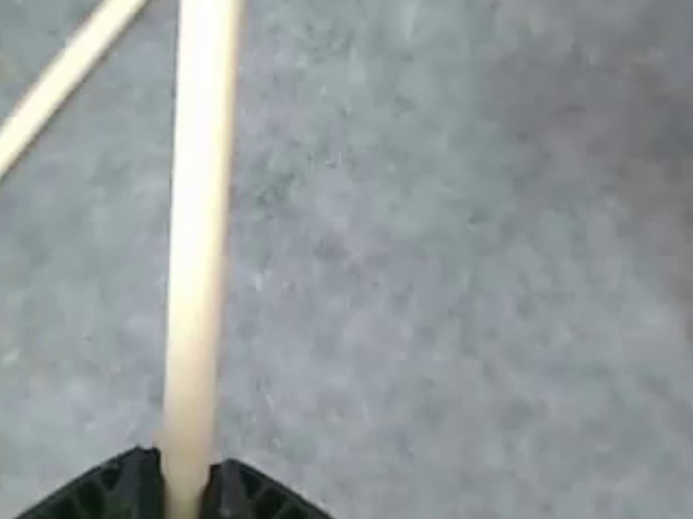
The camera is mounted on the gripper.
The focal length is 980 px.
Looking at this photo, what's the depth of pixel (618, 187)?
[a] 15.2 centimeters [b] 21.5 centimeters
[b] 21.5 centimeters
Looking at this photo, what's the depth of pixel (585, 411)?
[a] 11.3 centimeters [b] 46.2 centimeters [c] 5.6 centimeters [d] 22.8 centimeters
[d] 22.8 centimeters
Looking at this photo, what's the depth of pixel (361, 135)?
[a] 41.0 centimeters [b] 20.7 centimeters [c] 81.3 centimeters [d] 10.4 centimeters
[b] 20.7 centimeters
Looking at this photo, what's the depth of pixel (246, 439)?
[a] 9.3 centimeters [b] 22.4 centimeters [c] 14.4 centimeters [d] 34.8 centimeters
[b] 22.4 centimeters
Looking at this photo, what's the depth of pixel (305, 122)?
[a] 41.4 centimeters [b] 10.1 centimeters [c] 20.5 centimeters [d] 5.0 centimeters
[c] 20.5 centimeters
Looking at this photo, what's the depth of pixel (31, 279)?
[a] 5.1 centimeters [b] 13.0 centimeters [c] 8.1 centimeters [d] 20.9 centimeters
[d] 20.9 centimeters
